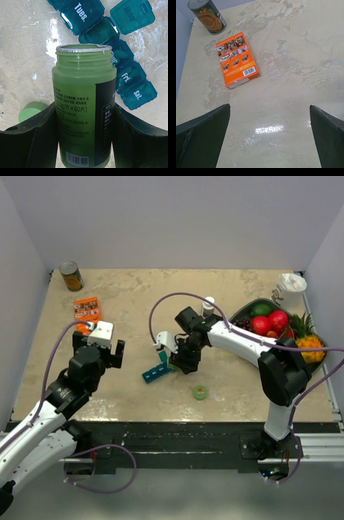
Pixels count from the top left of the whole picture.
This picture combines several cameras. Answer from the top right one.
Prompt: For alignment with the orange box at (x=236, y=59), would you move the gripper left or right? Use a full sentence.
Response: Relative to my fingers, the orange box at (x=236, y=59) is on my left.

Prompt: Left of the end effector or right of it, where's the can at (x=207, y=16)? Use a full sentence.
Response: Measured against the claw, the can at (x=207, y=16) lies left.

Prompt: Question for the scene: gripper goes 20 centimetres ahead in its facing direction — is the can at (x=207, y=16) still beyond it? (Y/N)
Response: Y

